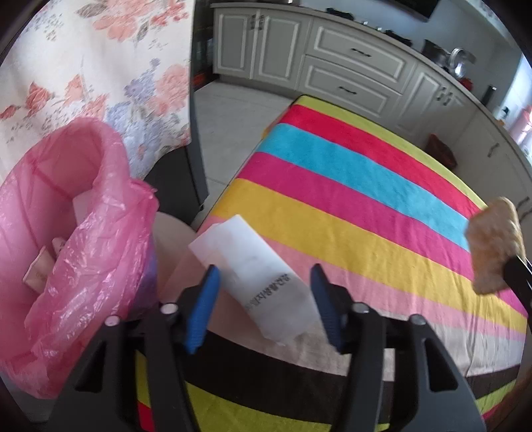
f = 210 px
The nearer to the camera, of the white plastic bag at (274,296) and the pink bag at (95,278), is the pink bag.
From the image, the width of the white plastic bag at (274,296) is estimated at 0.041m.
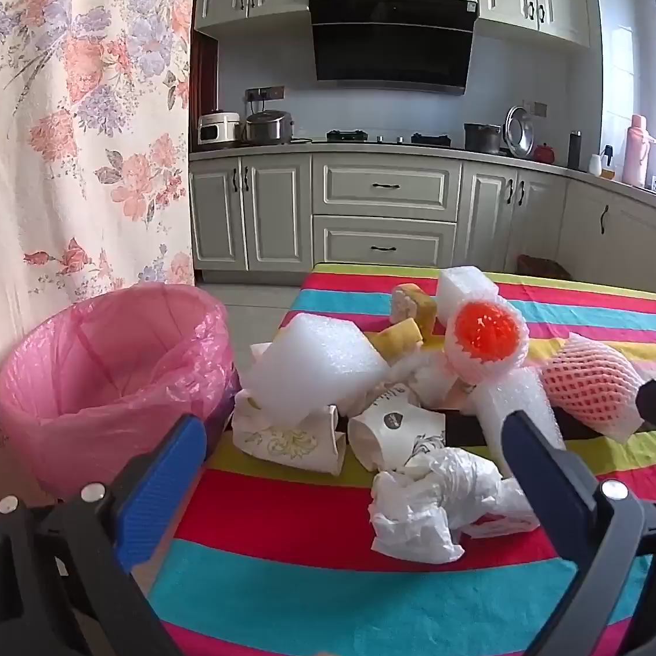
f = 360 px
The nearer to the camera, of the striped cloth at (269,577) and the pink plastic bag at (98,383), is the striped cloth.
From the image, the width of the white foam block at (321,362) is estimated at 0.058m.
